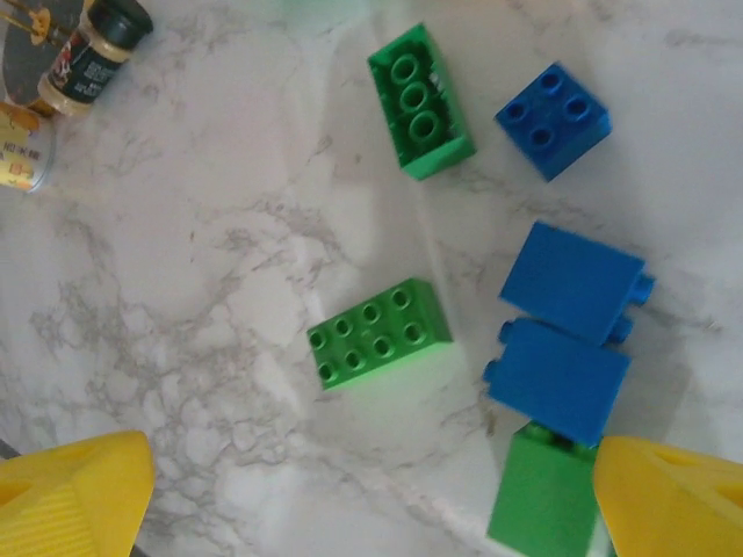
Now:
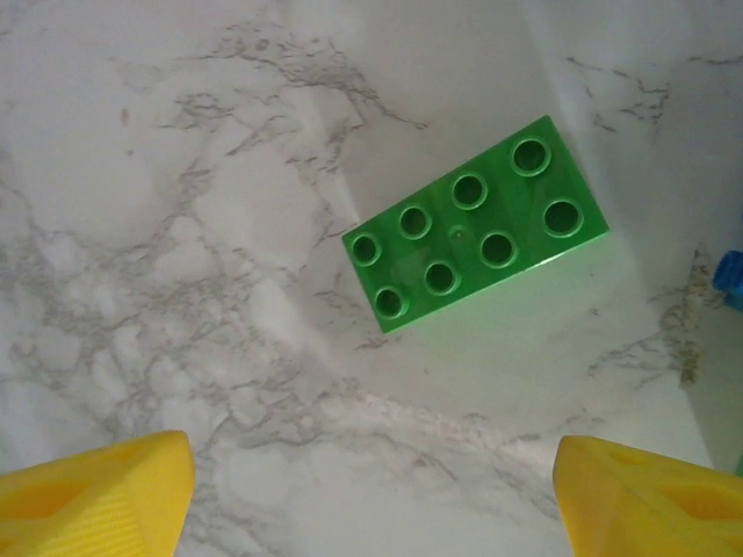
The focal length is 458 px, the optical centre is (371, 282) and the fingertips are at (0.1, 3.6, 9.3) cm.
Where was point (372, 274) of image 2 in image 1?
[319, 354]
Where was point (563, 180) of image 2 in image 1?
[415, 313]
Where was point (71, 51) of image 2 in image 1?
[165, 191]
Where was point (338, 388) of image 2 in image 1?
[301, 426]
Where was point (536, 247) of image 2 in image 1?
[400, 348]
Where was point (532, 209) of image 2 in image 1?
[399, 327]
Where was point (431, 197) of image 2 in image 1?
[353, 314]
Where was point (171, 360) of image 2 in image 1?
[198, 400]
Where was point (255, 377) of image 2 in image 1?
[251, 416]
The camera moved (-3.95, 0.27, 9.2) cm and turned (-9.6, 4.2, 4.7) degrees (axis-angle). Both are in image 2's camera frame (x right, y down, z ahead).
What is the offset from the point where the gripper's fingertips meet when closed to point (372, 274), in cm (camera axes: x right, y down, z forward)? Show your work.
Match in image 1: (319, 354)
Lens distortion: small
With the camera's turn undone = (319, 354) rotated by (9.6, -4.2, -4.7) degrees = (288, 282)
Disparity in x = 288 - 372 = -84 px
Pixels from centre = 288 - 371 = -83 px
Depth = (focal length * move right - pixels from centre * move ahead) / disparity = (458 * (-3.95) - (-83) * 9.2) / (-84) = (-1809.1 - (-763.6)) / (-84) = -1045.5 / (-84) = 12.4 cm
Right of the camera = (x - centre x) * depth / focal length = (372 - 371) * 12.4 / 458 = 0.0 cm
Down from the camera = (y - centre y) * depth / focal length = (274 - 282) * 12.4 / 458 = -0.2 cm
Offset = (right, down, depth) - fingertips = (0.0, -0.2, 12.4) - (0.1, 3.6, 9.3) = (-0.1, -3.8, 3.1) cm
Would the fingertips close on that exact spot? no
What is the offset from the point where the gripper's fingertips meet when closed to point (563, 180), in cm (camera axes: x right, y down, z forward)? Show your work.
Match in image 1: (415, 313)
Lens distortion: small
With the camera's turn undone = (415, 313) rotated by (9.6, -4.2, -4.7) degrees = (381, 234)
Disparity in x = 381 - 563 = -182 px
Pixels from centre = 381 - 371 = 10 px
Depth = (focal length * move right - pixels from centre * move ahead) / disparity = (458 * (-3.95) - 10 * 9.2) / (-182) = (-1809.1 - 92) / (-182) = -1901.1 / (-182) = 10.4 cm
Right of the camera = (x - centre x) * depth / focal length = (563 - 371) * 10.4 / 458 = 4.4 cm
Down from the camera = (y - centre y) * depth / focal length = (180 - 282) * 10.4 / 458 = -2.3 cm
Offset = (right, down, depth) - fingertips = (4.4, -2.3, 10.4) - (0.1, 3.6, 9.3) = (4.3, -5.9, 1.1) cm
Would the fingertips close on that exact spot? no
